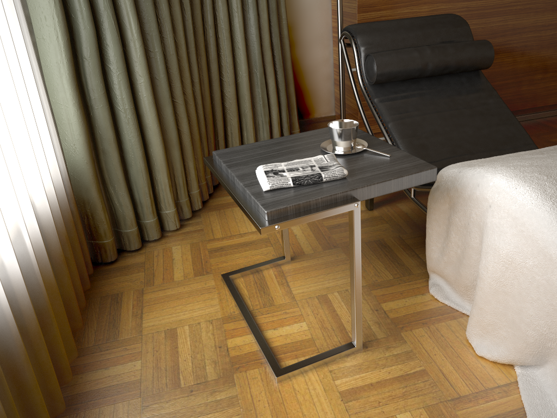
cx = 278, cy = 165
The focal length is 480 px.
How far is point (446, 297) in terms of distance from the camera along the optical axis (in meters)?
1.59

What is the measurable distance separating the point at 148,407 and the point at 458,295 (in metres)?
1.00

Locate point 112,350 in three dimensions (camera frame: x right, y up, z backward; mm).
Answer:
(-520, -579, -1504)

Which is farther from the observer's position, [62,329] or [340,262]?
[340,262]

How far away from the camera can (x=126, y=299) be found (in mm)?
1743

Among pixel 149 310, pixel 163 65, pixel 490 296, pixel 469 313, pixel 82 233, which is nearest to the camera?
pixel 490 296

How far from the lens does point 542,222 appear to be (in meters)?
1.14

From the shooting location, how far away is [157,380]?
138 centimetres

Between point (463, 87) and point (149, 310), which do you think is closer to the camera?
point (149, 310)

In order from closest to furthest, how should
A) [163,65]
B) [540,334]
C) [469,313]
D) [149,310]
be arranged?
[540,334] → [469,313] → [149,310] → [163,65]

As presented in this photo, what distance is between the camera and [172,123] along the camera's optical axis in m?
2.08

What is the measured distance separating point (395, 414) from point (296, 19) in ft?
7.85

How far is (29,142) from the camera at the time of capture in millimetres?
1319

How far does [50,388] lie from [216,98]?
5.19 ft

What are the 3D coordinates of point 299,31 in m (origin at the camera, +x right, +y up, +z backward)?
(0.13, 0.85, -3.06)

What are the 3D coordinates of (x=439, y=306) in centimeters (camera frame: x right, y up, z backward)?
(53, -46, -157)

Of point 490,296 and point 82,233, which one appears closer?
point 490,296

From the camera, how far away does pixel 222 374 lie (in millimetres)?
1380

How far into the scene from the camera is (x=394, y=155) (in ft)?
4.72

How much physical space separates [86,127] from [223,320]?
0.85m

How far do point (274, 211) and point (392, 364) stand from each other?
23.3 inches

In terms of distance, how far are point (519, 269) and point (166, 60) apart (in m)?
1.54

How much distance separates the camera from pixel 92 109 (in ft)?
5.89
